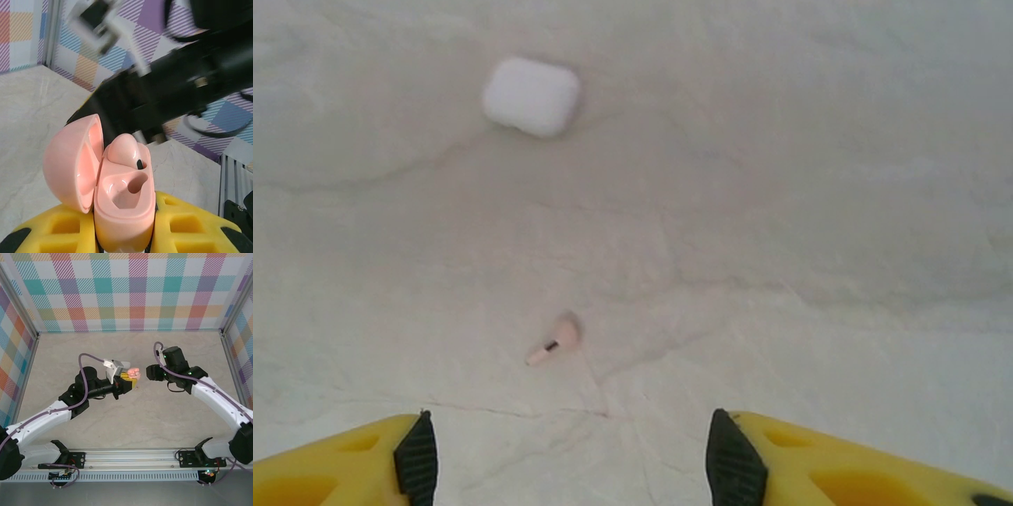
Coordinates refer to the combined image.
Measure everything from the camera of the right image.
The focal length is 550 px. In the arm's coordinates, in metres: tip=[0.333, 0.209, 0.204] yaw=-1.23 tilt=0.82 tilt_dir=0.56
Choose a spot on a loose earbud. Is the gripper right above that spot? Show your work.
Loose earbud: pixel (555, 343)
Where the gripper would land: (659, 430)
Offset right in the picture ≈ -0.054 m
Offset up in the picture ≈ 0.046 m
Picture right, in the arm's axes = (cos(yaw), sin(yaw)) = (cos(-1.23), sin(-1.23)) = (0.334, -0.942)
Picture up, in the arm's axes = (-sin(yaw), cos(yaw)) = (0.942, 0.334)
Move = offset right × picture right + offset up × picture up = -0.054 × (0.334, -0.942) + 0.046 × (0.942, 0.334) = (0.025, 0.066) m
Goal = tip + move = (0.333, 0.209) + (0.025, 0.066) = (0.358, 0.275) m
Distance to move = √(0.025² + 0.066²) = 0.071 m
Lined up (within 0.02 m)? 0.071 ≥ 0.02, so no
